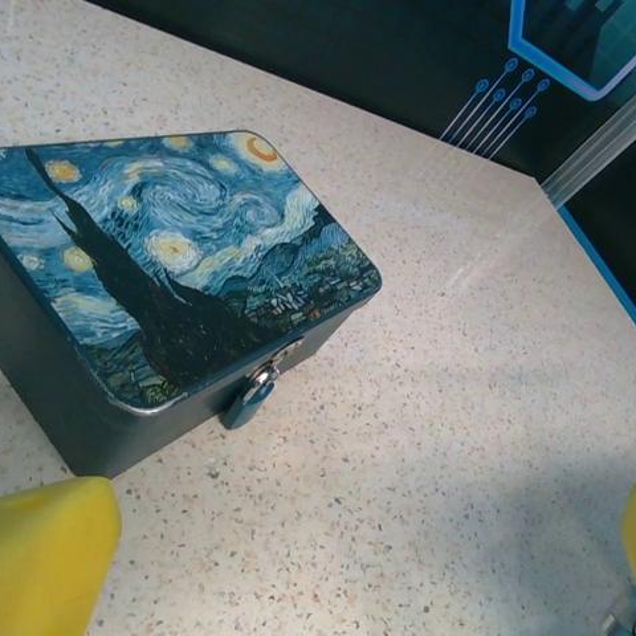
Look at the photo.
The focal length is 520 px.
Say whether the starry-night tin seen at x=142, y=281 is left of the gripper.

Yes

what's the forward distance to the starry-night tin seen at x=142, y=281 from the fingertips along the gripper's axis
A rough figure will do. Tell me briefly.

Still 12 centimetres.

